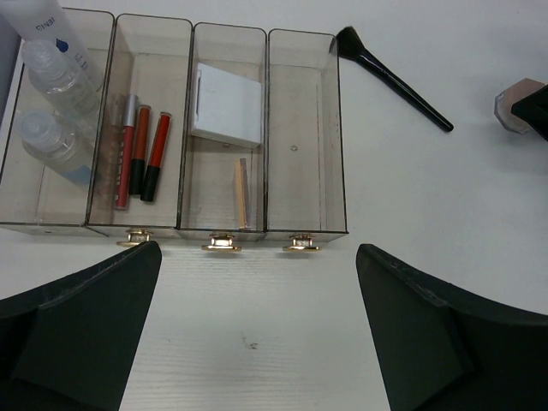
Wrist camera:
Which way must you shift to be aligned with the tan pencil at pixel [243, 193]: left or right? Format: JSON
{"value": "left"}
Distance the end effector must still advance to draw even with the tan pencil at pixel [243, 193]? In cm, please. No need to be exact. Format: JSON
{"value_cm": 13}
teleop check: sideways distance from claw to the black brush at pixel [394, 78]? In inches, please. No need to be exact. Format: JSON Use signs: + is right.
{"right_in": 6}
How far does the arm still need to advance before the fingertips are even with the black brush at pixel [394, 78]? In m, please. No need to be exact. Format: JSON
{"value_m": 0.31}
